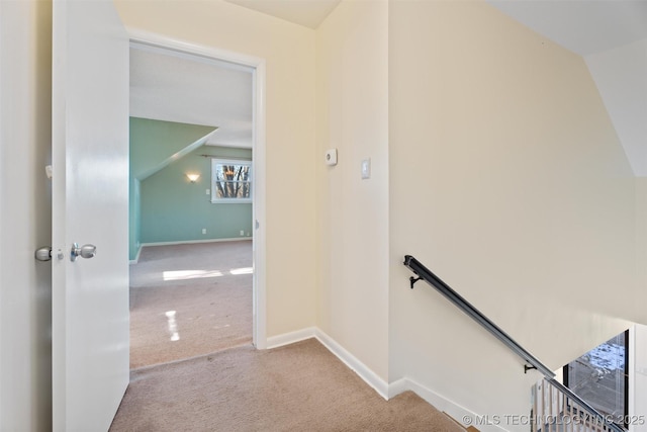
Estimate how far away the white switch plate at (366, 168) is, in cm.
166.6
